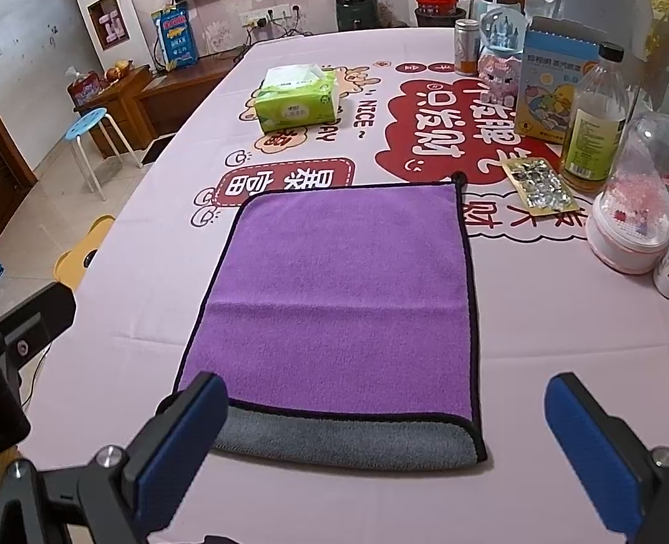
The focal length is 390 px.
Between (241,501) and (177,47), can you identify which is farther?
(177,47)

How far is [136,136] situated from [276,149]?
2.23 m

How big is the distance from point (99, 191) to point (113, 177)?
230mm

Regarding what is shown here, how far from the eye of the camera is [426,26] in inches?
62.75

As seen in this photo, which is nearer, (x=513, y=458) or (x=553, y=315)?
(x=513, y=458)

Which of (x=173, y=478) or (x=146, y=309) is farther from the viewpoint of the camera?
(x=146, y=309)

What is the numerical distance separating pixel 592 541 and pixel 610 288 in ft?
0.87

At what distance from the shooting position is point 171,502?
0.241 feet

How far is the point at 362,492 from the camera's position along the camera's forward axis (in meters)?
0.28

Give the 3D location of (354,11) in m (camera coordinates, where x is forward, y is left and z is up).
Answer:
(1.694, -0.062, 1.383)

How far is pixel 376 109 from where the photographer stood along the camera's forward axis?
623 mm

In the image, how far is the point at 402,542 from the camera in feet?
0.80

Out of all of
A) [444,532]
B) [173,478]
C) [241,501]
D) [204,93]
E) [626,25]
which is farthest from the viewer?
[204,93]

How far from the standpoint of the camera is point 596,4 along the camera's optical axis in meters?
0.40

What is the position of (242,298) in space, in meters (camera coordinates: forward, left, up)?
(0.416, 0.103, -0.030)

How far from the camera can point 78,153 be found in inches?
77.89

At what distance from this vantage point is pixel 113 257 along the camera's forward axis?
521 mm

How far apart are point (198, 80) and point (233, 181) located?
1.92m

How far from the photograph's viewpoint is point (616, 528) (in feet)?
0.17

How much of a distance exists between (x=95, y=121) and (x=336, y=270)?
7.114 feet

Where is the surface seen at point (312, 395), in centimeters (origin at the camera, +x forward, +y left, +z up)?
(33.5, 2.2, -11.1)

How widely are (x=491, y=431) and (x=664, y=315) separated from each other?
242 mm

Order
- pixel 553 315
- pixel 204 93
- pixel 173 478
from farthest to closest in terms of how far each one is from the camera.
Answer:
pixel 204 93 > pixel 553 315 > pixel 173 478
